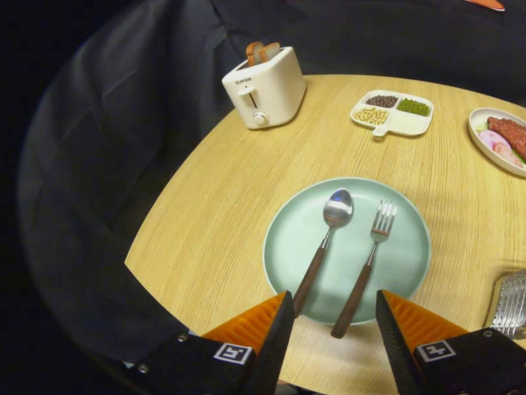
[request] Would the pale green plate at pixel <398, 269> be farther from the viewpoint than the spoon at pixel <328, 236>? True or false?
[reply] false
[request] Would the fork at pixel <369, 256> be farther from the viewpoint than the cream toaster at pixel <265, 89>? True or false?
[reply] false
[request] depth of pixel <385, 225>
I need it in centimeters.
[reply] approx. 24.8 centimeters
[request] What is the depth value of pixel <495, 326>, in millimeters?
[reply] approx. 89 millimeters
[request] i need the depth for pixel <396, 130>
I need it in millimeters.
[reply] approx. 331 millimeters
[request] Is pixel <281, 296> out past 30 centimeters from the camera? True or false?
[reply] false
